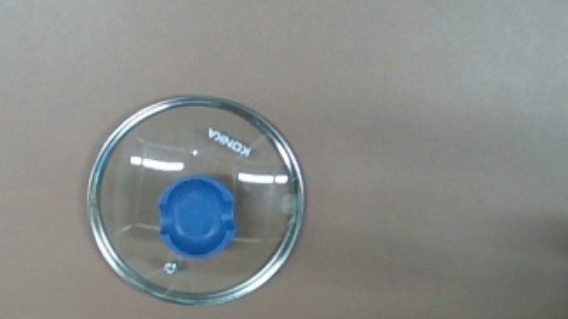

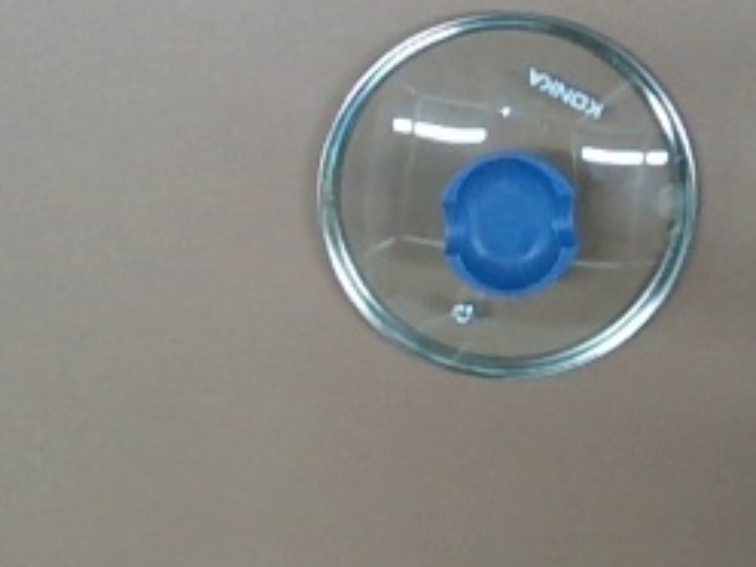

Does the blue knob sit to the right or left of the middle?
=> right
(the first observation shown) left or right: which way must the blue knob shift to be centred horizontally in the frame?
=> right
